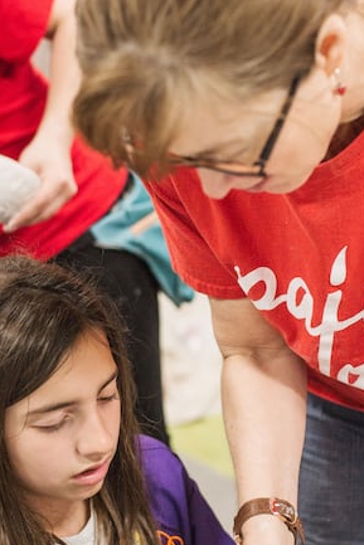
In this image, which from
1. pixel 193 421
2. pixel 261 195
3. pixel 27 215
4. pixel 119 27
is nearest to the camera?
pixel 119 27

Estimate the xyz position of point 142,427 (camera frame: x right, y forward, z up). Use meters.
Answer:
(-0.06, 1.63, -0.23)

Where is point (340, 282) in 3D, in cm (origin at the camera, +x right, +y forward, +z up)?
(15, 107, -1)

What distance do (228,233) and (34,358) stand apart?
24cm

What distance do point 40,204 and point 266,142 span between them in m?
0.84

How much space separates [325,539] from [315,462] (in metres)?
0.11

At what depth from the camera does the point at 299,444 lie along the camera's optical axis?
1226 millimetres

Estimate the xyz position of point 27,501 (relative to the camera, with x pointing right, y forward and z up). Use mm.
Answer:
(-168, 1197, -248)

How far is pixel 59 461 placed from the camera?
1148 millimetres

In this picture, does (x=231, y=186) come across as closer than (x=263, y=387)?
Yes

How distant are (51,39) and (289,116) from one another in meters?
0.97

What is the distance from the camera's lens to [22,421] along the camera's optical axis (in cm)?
115

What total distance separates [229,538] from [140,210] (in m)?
0.61

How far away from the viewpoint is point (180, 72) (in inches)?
30.0

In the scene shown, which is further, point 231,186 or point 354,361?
point 354,361

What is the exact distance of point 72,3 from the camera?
66.6 inches

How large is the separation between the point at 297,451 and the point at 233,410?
86 millimetres

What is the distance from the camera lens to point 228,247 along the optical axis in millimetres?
1105

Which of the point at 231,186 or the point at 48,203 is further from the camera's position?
the point at 48,203

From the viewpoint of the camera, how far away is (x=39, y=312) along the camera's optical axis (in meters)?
1.16

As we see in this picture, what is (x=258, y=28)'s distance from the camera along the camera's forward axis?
0.76m

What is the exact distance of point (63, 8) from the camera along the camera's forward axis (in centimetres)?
167

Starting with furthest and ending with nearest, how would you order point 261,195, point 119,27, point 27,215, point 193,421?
1. point 193,421
2. point 27,215
3. point 261,195
4. point 119,27
